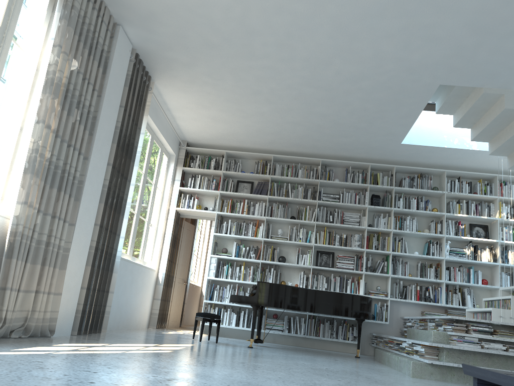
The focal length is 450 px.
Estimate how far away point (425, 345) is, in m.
4.607
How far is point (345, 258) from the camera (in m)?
7.422
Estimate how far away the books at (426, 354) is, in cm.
459.2
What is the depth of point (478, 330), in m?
5.088
